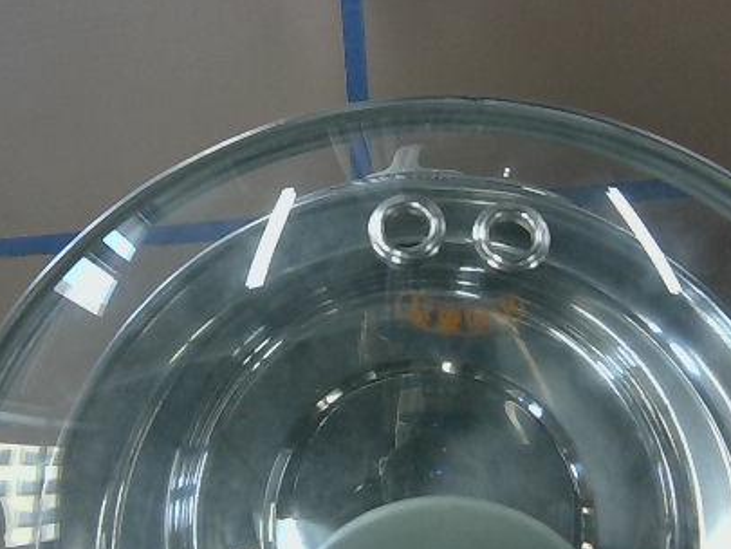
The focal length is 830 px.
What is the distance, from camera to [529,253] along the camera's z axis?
242mm

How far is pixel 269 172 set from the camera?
0.224 m

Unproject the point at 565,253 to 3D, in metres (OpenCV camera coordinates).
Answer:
(0.058, -0.006, 0.239)

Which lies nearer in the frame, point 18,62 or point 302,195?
point 302,195

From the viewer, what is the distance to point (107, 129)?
0.409m

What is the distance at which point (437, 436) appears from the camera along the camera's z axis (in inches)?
10.88

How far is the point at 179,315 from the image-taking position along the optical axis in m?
0.239

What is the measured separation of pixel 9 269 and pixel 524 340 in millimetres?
265

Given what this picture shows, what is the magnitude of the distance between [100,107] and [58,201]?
0.163 ft

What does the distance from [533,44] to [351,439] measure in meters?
0.219

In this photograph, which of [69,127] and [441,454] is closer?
[441,454]

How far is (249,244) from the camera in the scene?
23.5cm

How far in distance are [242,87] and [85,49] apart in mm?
81

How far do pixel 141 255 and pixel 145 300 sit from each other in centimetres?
1.4

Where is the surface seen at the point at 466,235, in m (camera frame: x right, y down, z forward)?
(0.029, -0.011, 0.242)

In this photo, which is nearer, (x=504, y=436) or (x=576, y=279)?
(x=576, y=279)

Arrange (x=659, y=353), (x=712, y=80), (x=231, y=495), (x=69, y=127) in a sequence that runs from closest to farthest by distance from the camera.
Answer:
1. (x=659, y=353)
2. (x=231, y=495)
3. (x=712, y=80)
4. (x=69, y=127)

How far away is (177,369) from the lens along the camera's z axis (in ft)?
0.814

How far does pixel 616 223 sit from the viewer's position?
0.229 metres

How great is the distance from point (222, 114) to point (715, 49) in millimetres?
233

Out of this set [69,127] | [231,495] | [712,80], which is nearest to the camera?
[231,495]

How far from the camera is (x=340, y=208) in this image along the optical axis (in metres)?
0.236

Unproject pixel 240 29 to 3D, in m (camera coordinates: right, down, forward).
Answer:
(-0.060, -0.118, 0.409)
